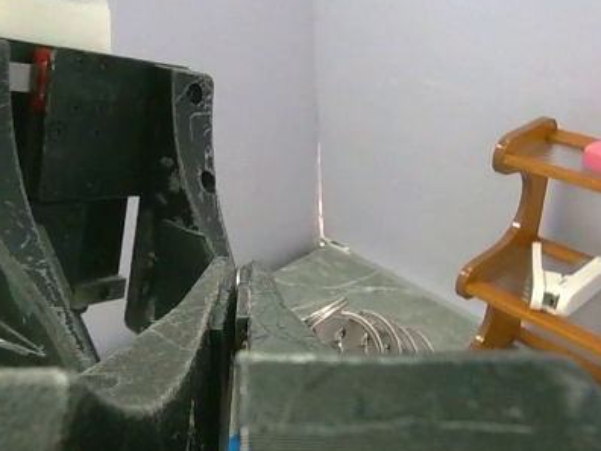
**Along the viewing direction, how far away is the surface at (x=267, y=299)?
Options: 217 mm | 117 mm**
117 mm

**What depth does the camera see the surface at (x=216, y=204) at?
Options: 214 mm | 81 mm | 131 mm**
214 mm

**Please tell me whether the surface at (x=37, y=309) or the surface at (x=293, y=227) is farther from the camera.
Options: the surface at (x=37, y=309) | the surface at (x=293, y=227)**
the surface at (x=293, y=227)

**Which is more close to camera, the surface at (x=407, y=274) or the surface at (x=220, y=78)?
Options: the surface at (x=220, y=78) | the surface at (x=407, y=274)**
the surface at (x=220, y=78)

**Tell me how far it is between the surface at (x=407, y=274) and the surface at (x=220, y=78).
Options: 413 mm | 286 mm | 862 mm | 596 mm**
413 mm

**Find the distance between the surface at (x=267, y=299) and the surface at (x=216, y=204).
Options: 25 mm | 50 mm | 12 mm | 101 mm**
101 mm

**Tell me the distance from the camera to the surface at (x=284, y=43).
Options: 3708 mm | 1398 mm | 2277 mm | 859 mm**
859 mm

